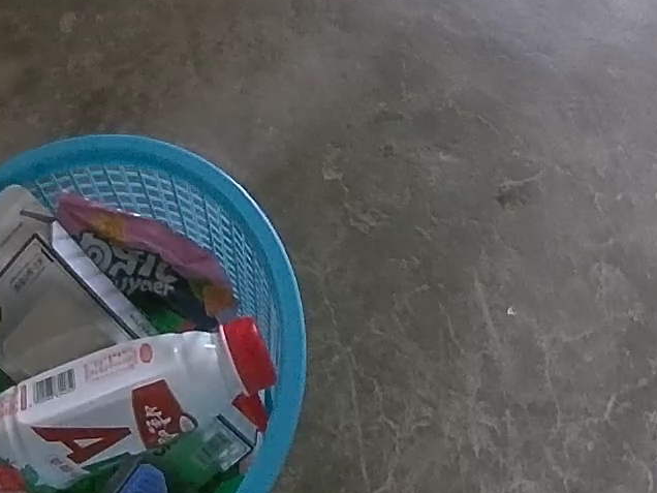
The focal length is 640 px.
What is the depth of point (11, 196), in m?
0.303
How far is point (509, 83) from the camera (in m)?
0.589
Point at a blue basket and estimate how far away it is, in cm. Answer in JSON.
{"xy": [143, 176], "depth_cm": 34.9}
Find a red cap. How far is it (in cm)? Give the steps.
Pixel: (246, 348)
Endpoints: (235, 320), (264, 389)
Span in the image = sqrt((264 - 235)^2 + (389 - 320)^2) = 75 px
Physical span ≈ 3.7 cm
Depth = focal length * physical span / span in the image = 640 * 3.7 / 75 = 31.6 cm
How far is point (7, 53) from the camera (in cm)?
57.1
